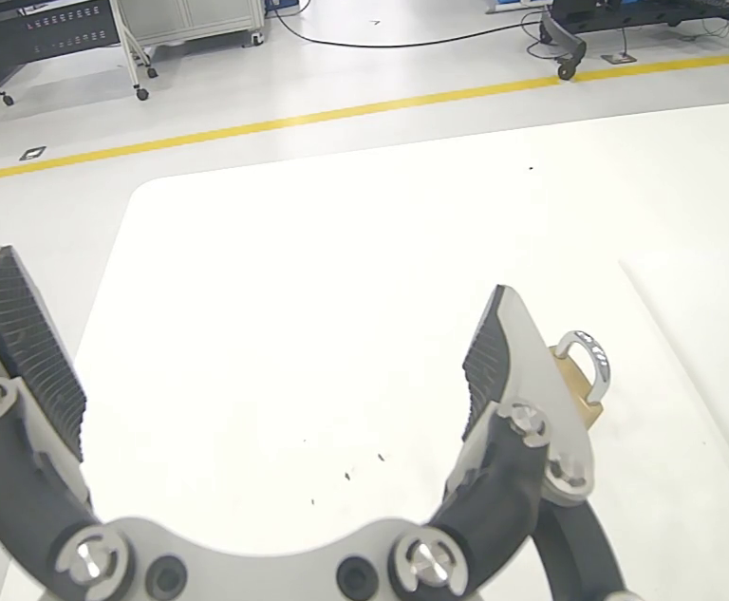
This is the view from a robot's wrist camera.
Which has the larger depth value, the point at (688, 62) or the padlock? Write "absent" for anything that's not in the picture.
the point at (688, 62)
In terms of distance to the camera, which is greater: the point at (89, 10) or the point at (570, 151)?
the point at (89, 10)
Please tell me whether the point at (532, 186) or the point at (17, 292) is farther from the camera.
the point at (532, 186)
